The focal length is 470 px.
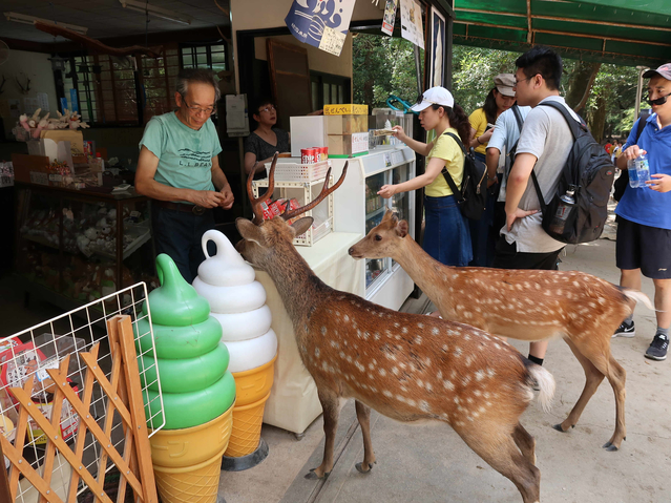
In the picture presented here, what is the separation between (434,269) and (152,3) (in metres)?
5.55

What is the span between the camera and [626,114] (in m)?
25.3

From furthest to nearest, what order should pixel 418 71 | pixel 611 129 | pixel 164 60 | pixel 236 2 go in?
pixel 611 129, pixel 164 60, pixel 236 2, pixel 418 71

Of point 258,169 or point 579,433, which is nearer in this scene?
point 579,433

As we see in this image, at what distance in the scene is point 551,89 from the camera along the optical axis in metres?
3.00

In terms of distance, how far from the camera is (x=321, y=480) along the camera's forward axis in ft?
7.96

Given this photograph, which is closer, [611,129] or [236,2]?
[236,2]

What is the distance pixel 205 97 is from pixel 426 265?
5.52ft

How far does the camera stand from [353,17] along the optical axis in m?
5.53

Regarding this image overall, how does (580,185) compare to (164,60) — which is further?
(164,60)

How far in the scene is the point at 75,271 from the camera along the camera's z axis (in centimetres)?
421

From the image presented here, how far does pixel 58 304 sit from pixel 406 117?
12.3 feet

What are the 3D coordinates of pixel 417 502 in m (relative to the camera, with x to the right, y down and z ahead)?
(0.40, 1.22, 2.30)

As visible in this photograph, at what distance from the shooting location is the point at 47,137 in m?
4.30

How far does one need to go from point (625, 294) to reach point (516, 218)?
765 millimetres

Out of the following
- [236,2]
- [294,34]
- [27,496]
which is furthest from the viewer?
[236,2]

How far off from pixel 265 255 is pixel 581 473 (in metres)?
2.04

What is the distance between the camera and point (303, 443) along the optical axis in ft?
8.97

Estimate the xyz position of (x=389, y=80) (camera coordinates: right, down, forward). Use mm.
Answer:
(1736, -5546, 15303)

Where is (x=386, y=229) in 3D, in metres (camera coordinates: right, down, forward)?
(0.33, -0.14, 3.03)

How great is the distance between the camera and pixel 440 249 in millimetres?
3855

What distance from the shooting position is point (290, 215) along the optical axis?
2617 millimetres

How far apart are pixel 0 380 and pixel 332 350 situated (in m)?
1.25
